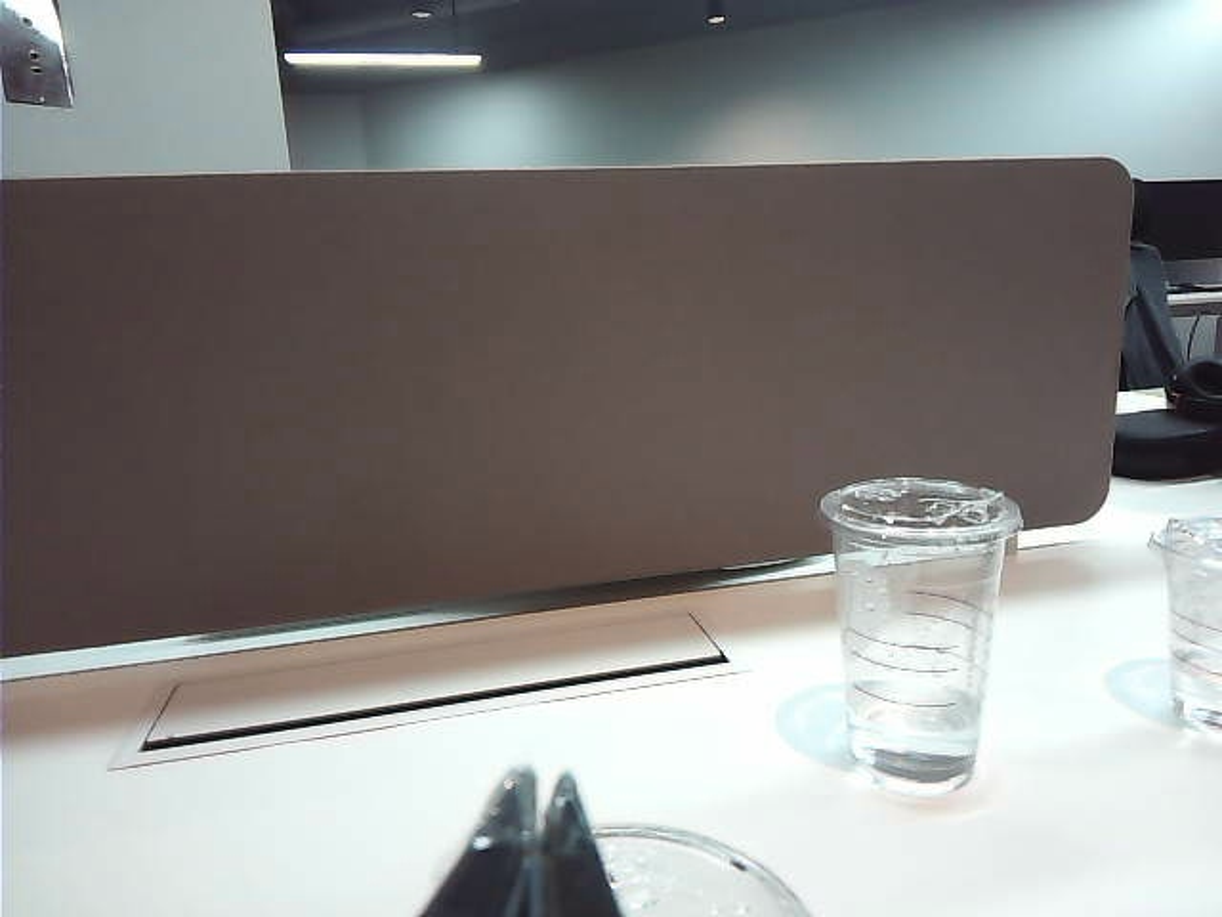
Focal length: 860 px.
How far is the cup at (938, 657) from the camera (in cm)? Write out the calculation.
Physical size ≈ 16.4 cm
Endpoints: (917, 478), (954, 788)
Size in pixels = √((954 - 917)² + (788 - 478)²) = 312 px
Depth = focal length · physical size / size in pixels = 860 · 16.4 / 312 = 45.2 cm
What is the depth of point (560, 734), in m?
0.535
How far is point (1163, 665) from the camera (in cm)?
58.3
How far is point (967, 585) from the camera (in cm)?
42.4
